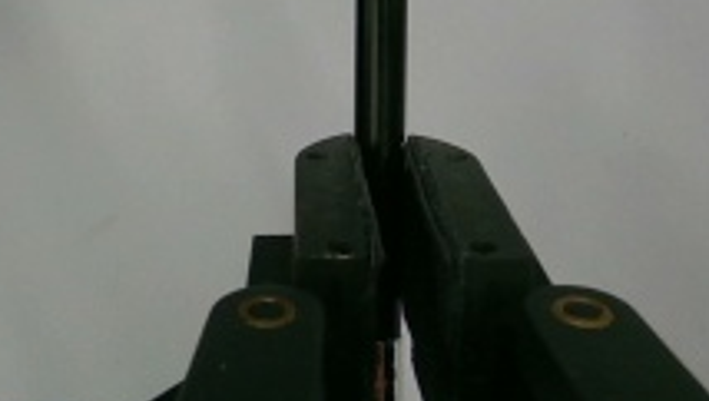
Which object lies further away from the lens, pixel column 250, row 333 or pixel column 183, row 236?
pixel column 183, row 236
Estimate how far pixel column 478, row 127 lies from pixel column 369, row 14 in the physical scene. Give it in centimeters. Number only.
11.5
Guess how far pixel column 8, row 167 is from the lens. Give it in centimeters. Number only.
20.0
